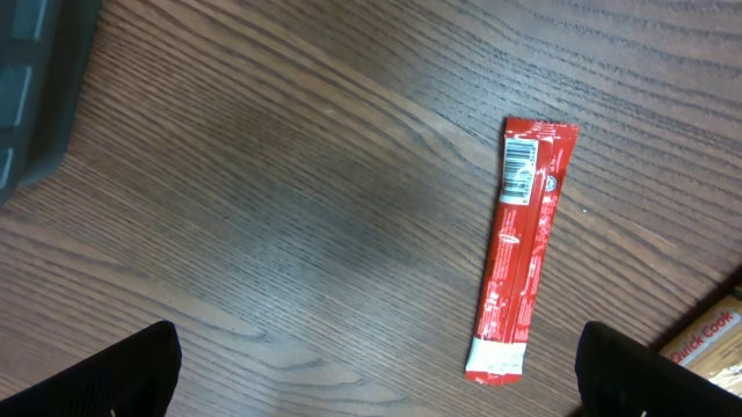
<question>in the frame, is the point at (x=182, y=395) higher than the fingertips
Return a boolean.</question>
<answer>false</answer>
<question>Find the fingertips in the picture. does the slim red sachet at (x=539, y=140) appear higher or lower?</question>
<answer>higher</answer>
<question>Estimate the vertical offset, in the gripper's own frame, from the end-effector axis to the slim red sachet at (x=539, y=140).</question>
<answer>up 2.1 centimetres</answer>
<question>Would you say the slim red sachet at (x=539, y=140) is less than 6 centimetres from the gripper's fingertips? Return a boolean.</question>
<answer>false</answer>
